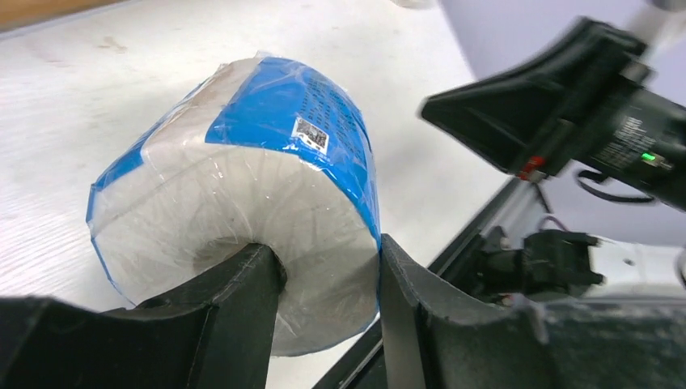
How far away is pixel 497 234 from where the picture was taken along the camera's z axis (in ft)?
1.91

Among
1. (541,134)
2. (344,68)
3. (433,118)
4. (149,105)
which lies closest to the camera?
(541,134)

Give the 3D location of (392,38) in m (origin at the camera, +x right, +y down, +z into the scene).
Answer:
(0.079, -0.247, 0.537)

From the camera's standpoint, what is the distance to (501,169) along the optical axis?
25.9 centimetres

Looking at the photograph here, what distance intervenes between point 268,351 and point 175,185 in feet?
0.21

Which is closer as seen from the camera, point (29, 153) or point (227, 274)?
point (227, 274)

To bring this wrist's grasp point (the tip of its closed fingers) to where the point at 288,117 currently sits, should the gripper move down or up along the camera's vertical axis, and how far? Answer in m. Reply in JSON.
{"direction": "up", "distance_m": 0.044}

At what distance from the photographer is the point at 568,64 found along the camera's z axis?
20.9cm

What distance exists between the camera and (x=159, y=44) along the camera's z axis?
0.31 m

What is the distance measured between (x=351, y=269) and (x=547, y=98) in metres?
0.18

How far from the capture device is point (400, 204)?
1.514ft

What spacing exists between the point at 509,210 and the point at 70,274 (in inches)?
25.03

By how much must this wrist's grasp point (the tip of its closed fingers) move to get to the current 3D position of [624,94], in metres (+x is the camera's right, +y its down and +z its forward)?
(0.166, -0.076, 0.047)

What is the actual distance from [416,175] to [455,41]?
0.33 metres

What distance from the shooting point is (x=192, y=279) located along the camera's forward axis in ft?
0.30

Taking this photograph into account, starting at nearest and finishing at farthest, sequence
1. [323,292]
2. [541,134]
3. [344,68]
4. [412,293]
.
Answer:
[412,293]
[323,292]
[541,134]
[344,68]

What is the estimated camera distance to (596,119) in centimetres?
20.8

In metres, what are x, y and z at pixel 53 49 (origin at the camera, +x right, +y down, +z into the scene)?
(-0.218, -0.114, 0.262)

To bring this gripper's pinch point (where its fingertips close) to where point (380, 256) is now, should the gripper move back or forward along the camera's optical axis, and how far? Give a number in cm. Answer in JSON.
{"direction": "back", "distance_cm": 2.2}

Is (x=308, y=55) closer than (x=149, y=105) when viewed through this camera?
No

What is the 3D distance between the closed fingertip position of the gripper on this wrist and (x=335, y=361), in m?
0.25

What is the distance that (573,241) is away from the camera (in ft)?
1.40

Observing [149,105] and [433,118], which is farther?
[149,105]

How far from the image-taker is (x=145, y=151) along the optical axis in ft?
0.36

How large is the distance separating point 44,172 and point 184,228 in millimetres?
198

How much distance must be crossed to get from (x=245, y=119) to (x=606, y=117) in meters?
0.21

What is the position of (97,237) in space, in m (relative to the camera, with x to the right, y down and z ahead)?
(-0.087, 0.014, 0.123)
